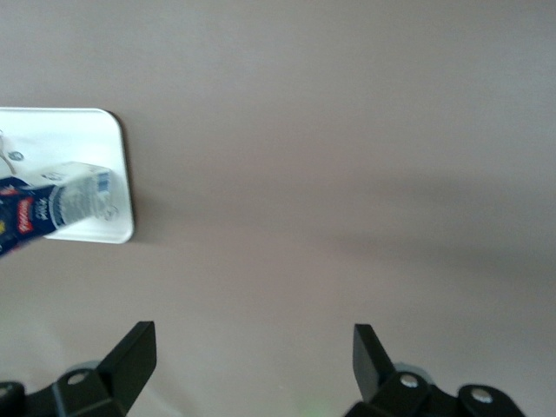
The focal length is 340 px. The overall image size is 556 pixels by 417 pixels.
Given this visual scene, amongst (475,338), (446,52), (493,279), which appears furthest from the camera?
(475,338)

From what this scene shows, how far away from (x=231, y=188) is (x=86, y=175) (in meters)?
0.21

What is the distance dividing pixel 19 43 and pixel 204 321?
0.53m

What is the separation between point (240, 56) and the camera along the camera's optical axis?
458mm

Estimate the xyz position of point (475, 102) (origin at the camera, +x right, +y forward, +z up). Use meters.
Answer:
(0.253, 0.432, 0.140)

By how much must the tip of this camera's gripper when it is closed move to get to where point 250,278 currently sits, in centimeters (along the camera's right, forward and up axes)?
(-3.9, 39.9, -5.5)

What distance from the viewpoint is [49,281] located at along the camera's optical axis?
0.63 meters

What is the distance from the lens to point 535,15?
394mm

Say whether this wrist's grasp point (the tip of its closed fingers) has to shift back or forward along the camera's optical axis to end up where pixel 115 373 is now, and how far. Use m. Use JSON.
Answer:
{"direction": "back", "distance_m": 0.050}

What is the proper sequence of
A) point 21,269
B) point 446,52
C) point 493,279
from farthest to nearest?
point 21,269, point 493,279, point 446,52

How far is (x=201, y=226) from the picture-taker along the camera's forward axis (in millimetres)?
547

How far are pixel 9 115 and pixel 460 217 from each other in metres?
0.71

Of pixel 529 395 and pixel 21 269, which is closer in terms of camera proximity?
pixel 529 395

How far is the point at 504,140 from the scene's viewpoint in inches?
17.34

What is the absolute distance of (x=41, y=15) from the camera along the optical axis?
481 mm

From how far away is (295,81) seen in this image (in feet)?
1.50

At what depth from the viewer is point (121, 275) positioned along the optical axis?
0.60 metres

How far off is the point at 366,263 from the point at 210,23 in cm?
41.3

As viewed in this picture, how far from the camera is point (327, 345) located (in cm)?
58.2

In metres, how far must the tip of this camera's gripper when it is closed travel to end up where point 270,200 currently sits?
0.36

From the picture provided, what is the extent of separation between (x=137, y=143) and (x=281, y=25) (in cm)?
27.4

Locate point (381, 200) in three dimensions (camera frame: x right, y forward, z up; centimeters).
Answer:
(14.8, 49.0, 1.4)

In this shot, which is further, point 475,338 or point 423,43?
point 475,338

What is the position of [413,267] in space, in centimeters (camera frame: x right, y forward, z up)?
(20.5, 51.4, -8.8)

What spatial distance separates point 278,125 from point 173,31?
7.59 inches

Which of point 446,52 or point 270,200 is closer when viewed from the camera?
point 446,52

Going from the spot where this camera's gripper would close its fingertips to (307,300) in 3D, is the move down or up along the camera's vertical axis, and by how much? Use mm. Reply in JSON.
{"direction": "down", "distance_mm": 91}
